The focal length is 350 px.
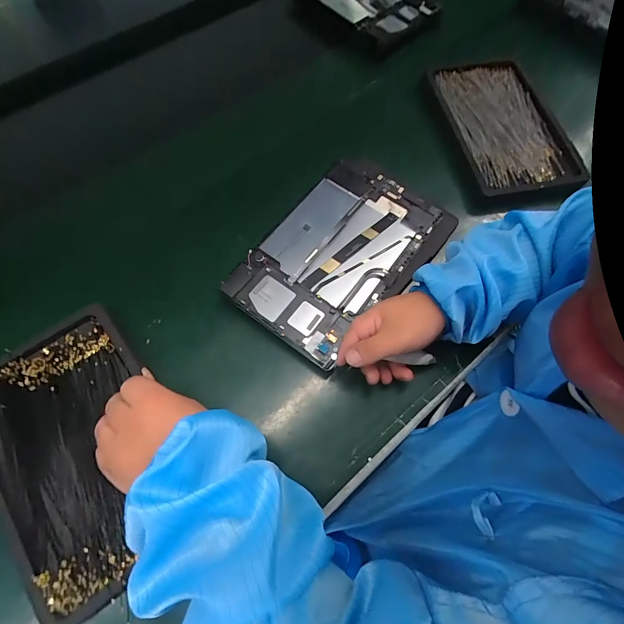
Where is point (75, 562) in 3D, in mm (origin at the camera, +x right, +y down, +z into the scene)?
(-193, 206, 285)

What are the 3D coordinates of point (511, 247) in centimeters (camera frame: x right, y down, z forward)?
(18.6, -5.9, 32.2)

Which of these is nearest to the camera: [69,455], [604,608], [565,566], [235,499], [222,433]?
[604,608]

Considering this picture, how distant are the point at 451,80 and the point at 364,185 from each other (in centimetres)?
25.7

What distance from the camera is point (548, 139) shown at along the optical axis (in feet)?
1.591

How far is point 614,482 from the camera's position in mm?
157

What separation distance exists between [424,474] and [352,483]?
6.8cm

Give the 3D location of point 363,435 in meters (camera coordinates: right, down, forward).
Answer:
(0.052, 0.125, 0.345)

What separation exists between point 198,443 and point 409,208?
34.5cm

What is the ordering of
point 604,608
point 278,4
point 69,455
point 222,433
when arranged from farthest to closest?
point 278,4 → point 69,455 → point 222,433 → point 604,608

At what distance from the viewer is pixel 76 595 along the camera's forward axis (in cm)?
27.5

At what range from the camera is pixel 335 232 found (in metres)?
0.402

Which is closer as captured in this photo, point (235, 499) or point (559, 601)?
point (559, 601)

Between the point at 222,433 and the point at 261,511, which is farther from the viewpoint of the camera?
the point at 222,433

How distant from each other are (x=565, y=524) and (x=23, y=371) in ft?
1.450

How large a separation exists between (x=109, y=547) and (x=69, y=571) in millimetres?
31

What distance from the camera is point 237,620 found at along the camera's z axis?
173 mm

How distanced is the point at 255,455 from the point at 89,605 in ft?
0.614

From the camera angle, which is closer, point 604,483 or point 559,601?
point 559,601

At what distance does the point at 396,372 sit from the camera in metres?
0.347

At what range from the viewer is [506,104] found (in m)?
0.500

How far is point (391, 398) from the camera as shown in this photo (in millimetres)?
360

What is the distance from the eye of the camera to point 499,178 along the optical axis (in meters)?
0.453
